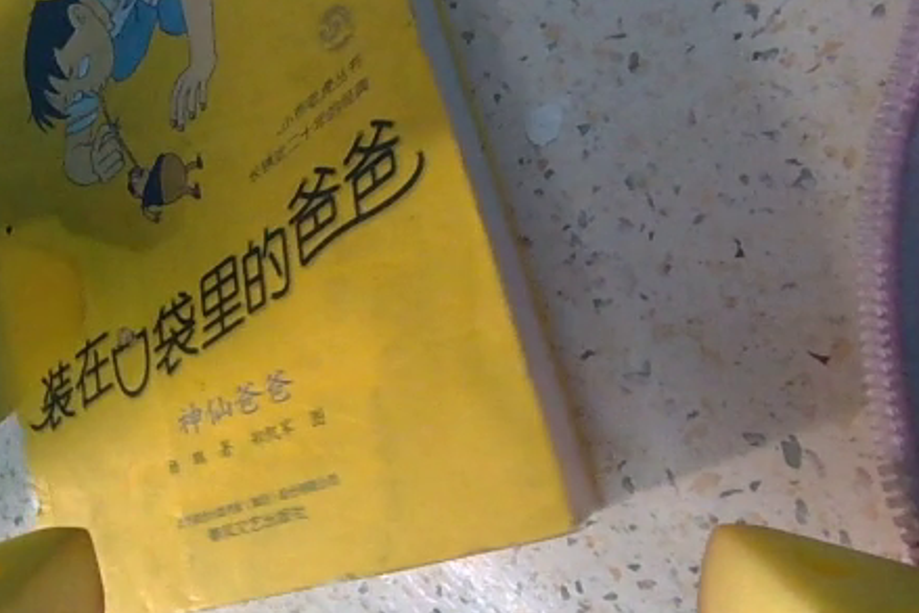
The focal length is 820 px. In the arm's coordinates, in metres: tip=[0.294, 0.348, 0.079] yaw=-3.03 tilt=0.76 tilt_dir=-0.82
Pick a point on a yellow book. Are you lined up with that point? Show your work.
Yellow book: pixel (306, 392)
Where the gripper would land if lowered vertically: (550, 502)
Gap right in the image ≈ -0.052 m
Gap up in the image ≈ 0.018 m
Image right, in the arm's axes = (cos(yaw), sin(yaw)) = (cos(-3.03), sin(-3.03)) = (-0.994, -0.111)
Image up, in the arm's axes = (-sin(yaw), cos(yaw)) = (0.111, -0.994)
Move = gap right · image right + gap up · image up = -0.052 · (-0.994, -0.111) + 0.018 · (0.111, -0.994) = (0.054, -0.012) m
Target = tip + move = (0.294, 0.348) + (0.054, -0.012) = (0.348, 0.336) m
Distance to move = √(0.054² + (-0.012)²) = 0.055 m
Lined up (within 0.02 m)? 0.055 ≥ 0.02, so no
